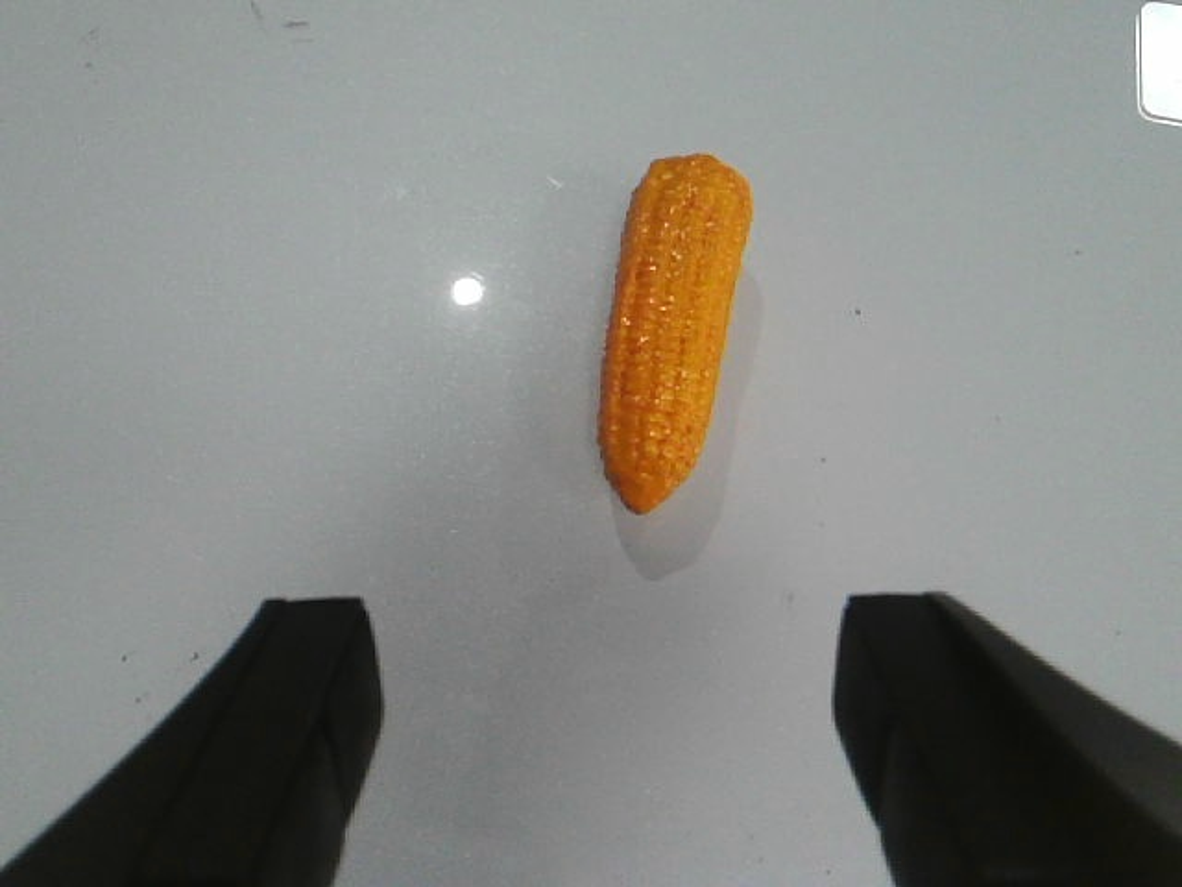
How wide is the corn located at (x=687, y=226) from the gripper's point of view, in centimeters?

Measured across, the corn located at (x=687, y=226) comes to 4 centimeters.

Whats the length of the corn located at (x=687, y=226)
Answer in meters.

Measured end to end, the corn located at (x=687, y=226) is approximately 0.13 meters.

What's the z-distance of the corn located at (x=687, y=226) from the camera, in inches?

The corn located at (x=687, y=226) sits 13 inches from the camera.

